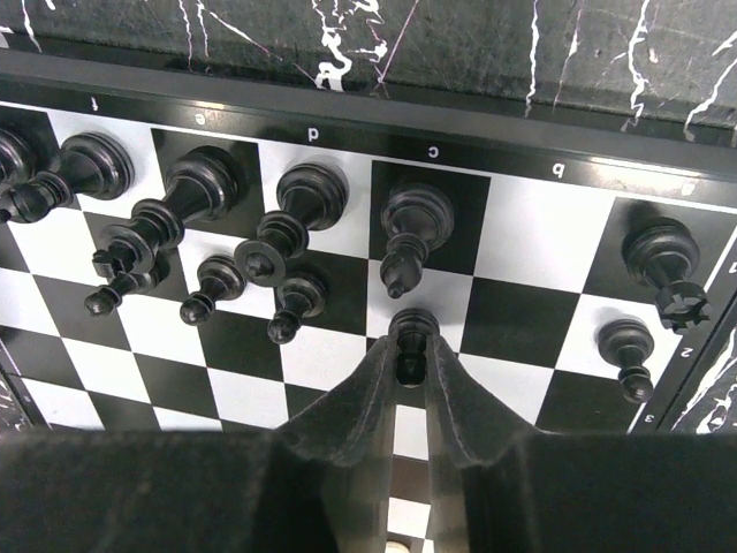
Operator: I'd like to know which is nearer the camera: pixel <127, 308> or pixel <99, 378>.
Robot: pixel <127, 308>
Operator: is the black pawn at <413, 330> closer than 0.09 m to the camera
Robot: Nope
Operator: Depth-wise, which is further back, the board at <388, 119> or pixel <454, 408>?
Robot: board at <388, 119>
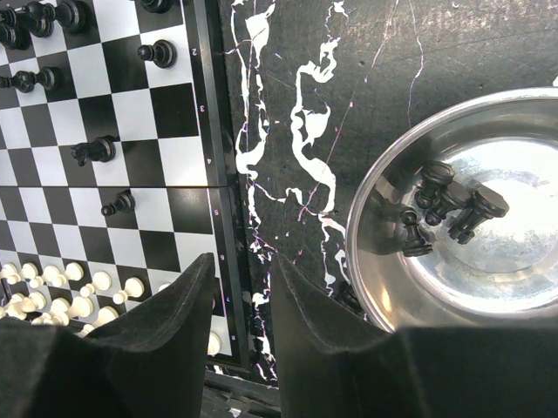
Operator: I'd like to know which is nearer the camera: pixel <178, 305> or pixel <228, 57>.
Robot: pixel <178, 305>
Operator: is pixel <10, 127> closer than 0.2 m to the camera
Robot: Nope
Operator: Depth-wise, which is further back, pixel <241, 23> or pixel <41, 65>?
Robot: pixel <41, 65>
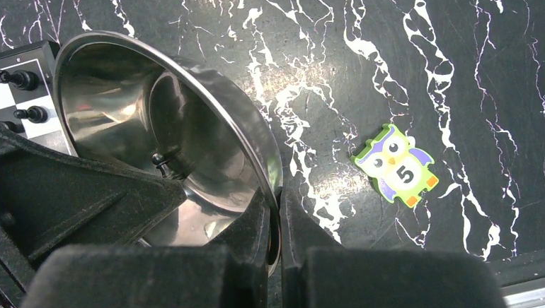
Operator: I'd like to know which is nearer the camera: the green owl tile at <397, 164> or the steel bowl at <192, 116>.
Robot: steel bowl
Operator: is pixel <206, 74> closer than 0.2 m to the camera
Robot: Yep
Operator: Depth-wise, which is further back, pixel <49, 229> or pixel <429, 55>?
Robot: pixel <429, 55>
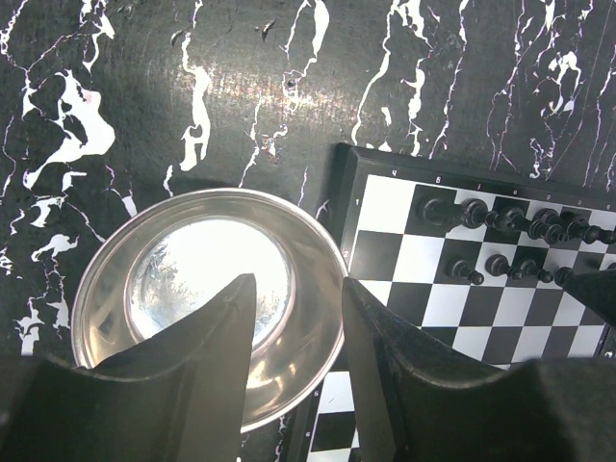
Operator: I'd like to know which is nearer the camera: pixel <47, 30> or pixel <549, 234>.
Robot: pixel <47, 30>
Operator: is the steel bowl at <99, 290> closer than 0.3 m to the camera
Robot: Yep
